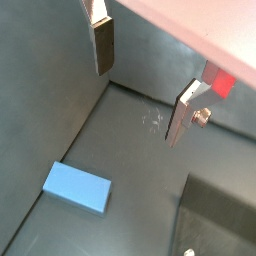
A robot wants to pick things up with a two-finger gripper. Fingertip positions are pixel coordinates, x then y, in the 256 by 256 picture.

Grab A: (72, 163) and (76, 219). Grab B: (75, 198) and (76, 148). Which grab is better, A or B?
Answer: A

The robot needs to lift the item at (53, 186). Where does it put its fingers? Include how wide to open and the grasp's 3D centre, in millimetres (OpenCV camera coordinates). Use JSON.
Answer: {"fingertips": [[70, 216], [87, 169]], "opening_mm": 61, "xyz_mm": [-74, 76, 254]}

